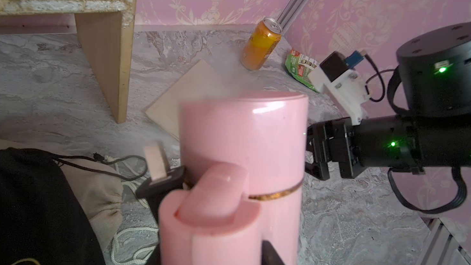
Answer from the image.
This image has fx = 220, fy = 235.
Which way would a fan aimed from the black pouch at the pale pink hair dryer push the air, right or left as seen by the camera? Right.
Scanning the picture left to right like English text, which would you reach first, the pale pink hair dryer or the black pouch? The black pouch.
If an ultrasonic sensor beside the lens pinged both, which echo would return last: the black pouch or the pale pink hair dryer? The black pouch.
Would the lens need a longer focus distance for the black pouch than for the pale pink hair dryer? Yes.
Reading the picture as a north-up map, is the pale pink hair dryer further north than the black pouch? Yes.
